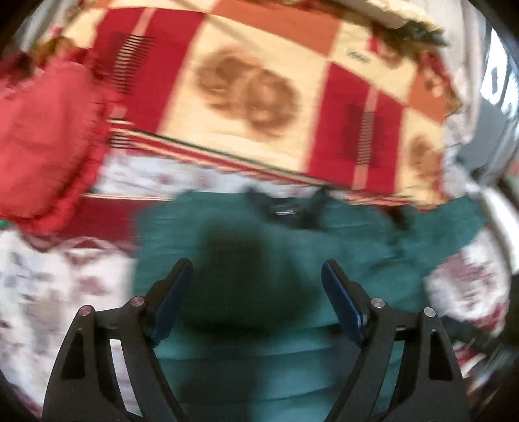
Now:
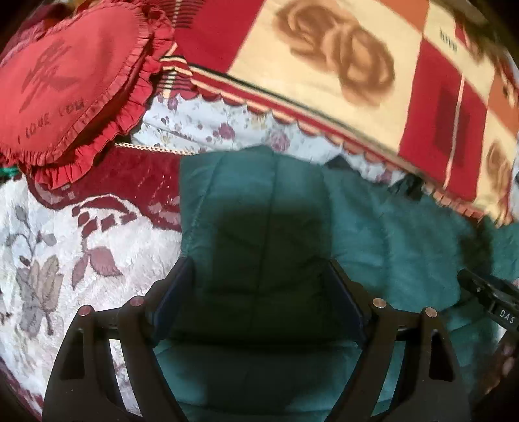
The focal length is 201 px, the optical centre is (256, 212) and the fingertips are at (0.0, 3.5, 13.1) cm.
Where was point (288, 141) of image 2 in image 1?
[210, 180]
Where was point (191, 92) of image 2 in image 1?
[135, 149]
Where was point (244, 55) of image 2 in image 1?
[172, 115]
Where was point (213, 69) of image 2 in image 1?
[150, 131]
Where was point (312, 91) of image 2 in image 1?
[226, 137]
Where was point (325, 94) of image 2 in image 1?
[237, 138]
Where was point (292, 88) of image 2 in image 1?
[210, 139]
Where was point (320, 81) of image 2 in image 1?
[232, 128]
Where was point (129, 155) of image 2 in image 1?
[97, 204]
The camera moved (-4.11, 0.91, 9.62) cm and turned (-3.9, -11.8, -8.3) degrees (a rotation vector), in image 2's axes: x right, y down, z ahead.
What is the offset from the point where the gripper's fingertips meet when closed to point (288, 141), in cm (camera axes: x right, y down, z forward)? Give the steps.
Match in image 1: (210, 180)
Lens distortion: too large to triangulate
Depth ≈ 25.9 cm
Right of the camera ≈ 4.3 cm
Down from the camera ≈ -9.8 cm
Offset = (right, down, depth) - fingertips = (4.3, -9.8, 25.9) - (0.0, 3.5, 13.1) = (4.3, -13.3, 12.8) cm
Between the fingers? no
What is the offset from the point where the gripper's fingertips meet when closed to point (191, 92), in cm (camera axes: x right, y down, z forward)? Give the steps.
Match in image 1: (135, 149)
Lens distortion: too large to triangulate
Depth ≈ 23.3 cm
Right of the camera ≈ -9.1 cm
Down from the camera ≈ -16.9 cm
Offset = (right, down, depth) - fingertips = (-9.1, -16.9, 23.3) - (0.0, 3.5, 13.1) = (-9.1, -20.4, 10.2) cm
Between the fingers? no
